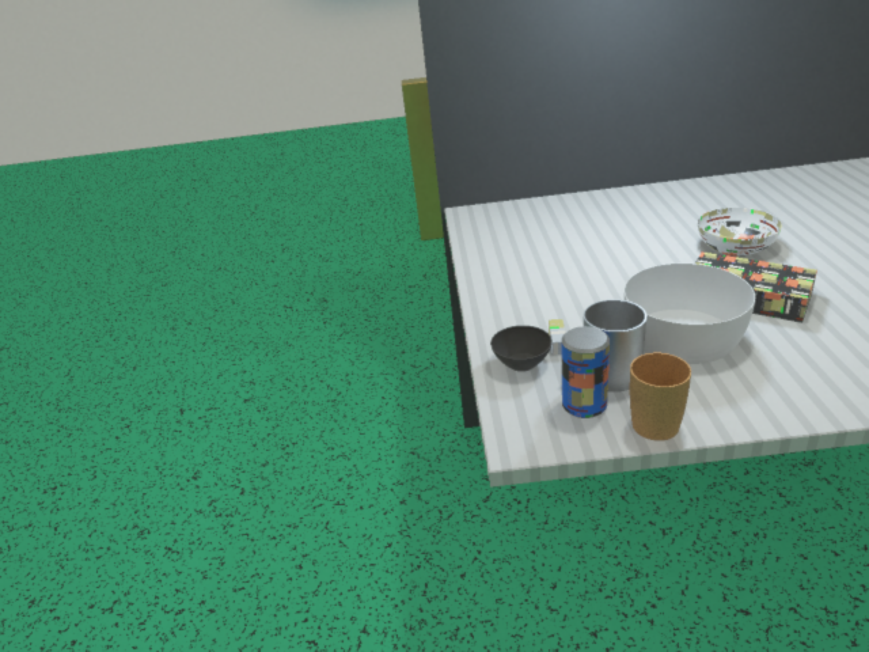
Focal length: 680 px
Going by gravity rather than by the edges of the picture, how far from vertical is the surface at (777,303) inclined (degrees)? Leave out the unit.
0
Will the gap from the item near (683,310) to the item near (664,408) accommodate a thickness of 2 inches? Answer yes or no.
yes
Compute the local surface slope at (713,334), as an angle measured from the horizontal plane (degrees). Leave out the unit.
86
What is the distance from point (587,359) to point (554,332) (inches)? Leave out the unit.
9
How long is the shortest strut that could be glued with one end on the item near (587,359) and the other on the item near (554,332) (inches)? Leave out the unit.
4
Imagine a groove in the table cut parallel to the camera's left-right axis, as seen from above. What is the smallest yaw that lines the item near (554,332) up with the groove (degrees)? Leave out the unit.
87
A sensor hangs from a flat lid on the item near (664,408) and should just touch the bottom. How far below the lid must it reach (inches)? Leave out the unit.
4
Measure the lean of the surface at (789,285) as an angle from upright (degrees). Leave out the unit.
90
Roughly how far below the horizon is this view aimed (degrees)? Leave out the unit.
32
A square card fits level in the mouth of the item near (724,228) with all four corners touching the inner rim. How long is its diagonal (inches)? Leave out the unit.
6
